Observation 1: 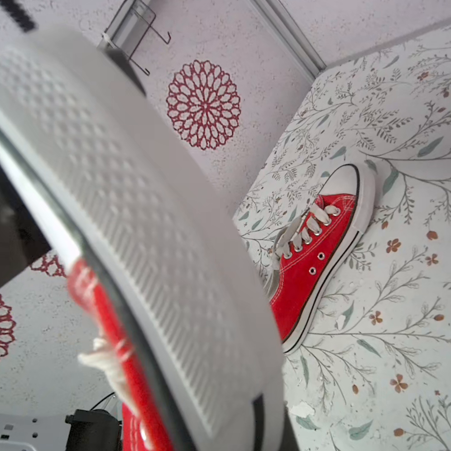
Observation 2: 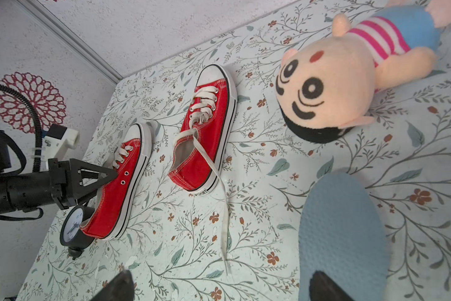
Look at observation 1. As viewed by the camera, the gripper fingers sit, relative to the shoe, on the left.
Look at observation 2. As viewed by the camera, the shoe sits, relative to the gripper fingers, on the left.
